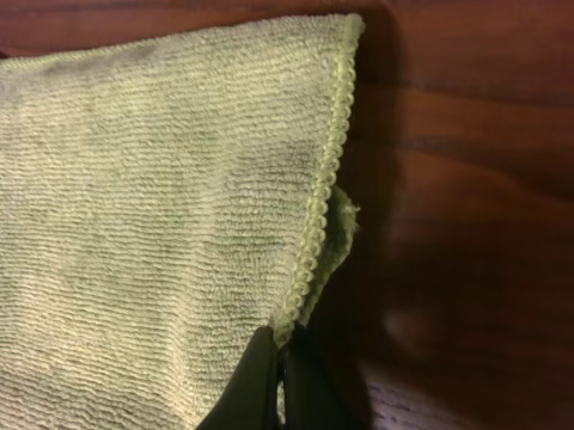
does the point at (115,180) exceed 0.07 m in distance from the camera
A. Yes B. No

A

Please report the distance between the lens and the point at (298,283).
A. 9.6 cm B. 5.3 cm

A

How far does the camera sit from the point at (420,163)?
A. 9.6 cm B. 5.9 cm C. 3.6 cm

A

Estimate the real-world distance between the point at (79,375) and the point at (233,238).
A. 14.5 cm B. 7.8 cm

B

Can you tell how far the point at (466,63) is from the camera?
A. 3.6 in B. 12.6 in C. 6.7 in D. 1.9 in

A

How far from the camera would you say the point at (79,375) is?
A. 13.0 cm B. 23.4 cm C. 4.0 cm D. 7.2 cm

A

